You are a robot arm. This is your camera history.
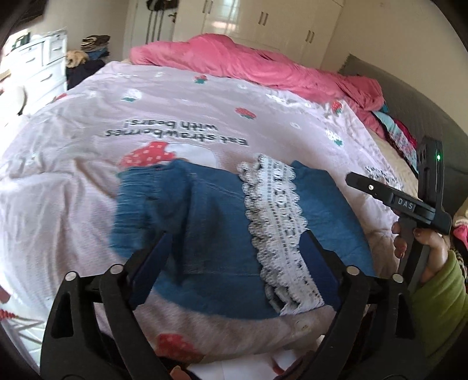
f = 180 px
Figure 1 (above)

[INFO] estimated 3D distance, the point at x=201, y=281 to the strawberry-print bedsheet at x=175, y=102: 0.394 m
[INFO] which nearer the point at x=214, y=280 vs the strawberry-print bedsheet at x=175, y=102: The point at x=214, y=280
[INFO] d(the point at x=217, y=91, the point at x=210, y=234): 0.476 m
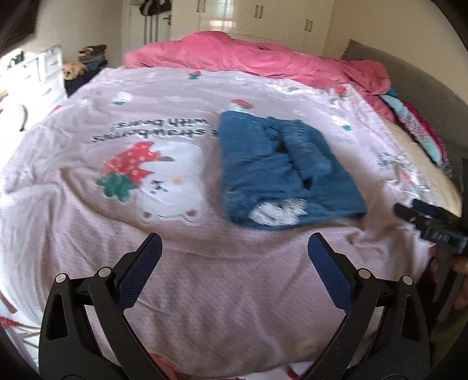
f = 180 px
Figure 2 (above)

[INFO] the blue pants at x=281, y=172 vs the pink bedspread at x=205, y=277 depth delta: 0.034 m
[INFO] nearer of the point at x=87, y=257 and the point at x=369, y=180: The point at x=87, y=257
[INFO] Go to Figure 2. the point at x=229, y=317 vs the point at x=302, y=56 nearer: The point at x=229, y=317
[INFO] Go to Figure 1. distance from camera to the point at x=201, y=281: 0.129 m
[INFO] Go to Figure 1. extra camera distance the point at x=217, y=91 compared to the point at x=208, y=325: 0.366 m
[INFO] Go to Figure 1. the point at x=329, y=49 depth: 1.986 m
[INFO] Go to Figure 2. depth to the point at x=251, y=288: 0.141 m
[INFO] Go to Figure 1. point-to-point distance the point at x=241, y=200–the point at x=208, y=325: 0.147 m
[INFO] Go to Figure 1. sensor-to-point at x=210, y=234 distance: 0.159 m
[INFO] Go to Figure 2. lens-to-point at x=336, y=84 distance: 0.725 m
